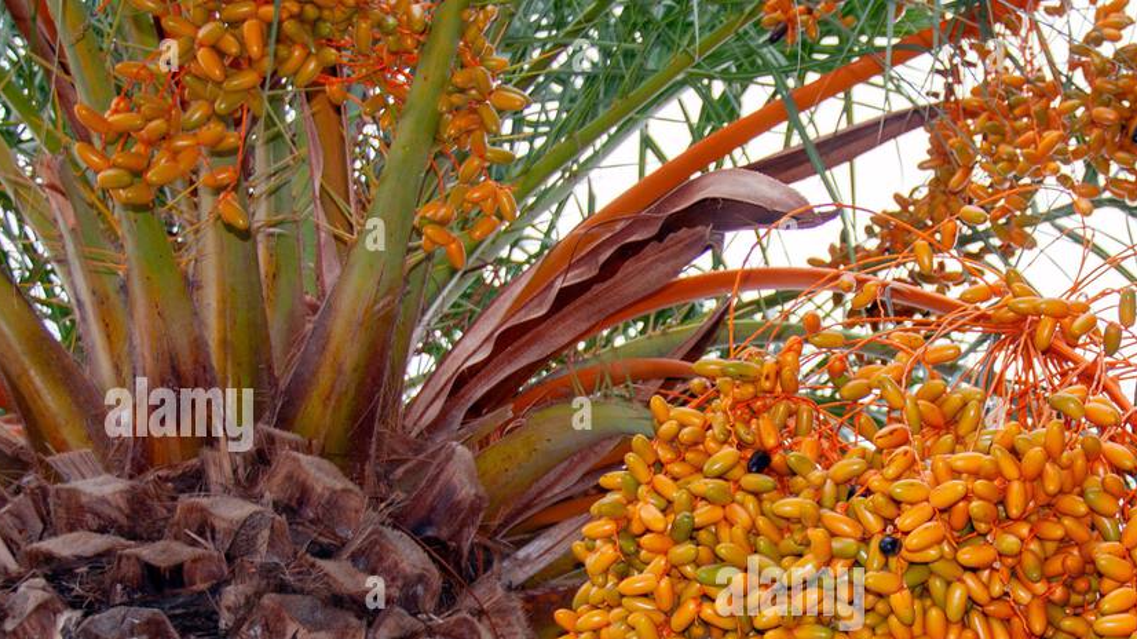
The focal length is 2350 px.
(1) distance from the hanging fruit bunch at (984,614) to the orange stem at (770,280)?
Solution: roughly 0.49 m
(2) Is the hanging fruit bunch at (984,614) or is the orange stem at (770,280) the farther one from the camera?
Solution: the orange stem
